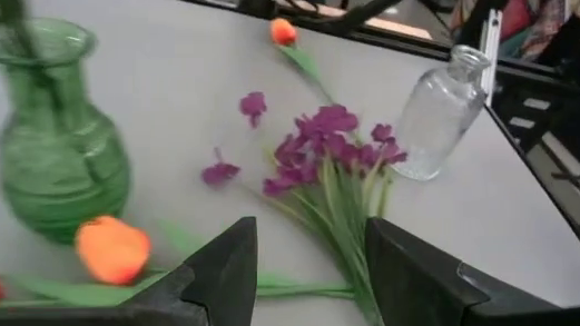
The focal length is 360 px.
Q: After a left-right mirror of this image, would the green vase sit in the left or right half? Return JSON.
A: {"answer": "right"}
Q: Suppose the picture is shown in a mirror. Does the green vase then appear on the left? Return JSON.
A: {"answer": "no"}
